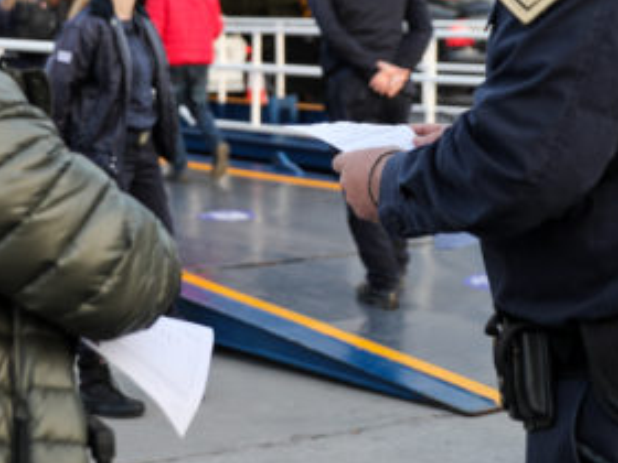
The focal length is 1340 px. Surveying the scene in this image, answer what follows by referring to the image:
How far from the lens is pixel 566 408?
70.4 inches

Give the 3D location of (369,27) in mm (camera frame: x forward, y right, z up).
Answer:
(6572, 300, 1011)

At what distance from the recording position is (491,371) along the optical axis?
5.43 m

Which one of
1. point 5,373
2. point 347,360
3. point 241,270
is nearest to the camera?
point 5,373

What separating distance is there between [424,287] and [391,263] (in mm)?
573

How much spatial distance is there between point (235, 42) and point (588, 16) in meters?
12.1

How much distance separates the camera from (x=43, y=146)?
1567 millimetres

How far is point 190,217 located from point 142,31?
2.63 metres

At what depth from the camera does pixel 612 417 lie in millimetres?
1720

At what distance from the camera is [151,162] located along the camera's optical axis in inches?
223

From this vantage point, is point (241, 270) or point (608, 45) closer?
point (608, 45)

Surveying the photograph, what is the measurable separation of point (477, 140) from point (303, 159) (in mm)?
8725

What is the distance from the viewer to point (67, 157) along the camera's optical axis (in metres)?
1.61

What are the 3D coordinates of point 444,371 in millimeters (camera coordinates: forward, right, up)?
(5470, 545, -559)

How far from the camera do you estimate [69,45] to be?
5.47m

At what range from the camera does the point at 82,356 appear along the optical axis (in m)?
5.26

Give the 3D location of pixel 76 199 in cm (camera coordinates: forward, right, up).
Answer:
(157, -27, 4)

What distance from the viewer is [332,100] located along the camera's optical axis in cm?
673

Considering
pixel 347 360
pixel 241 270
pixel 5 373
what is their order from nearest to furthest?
pixel 5 373 < pixel 347 360 < pixel 241 270

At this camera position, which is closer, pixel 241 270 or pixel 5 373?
pixel 5 373

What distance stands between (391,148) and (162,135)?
381 centimetres

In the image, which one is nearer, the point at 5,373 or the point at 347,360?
the point at 5,373

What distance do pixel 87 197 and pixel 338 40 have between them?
5065 millimetres
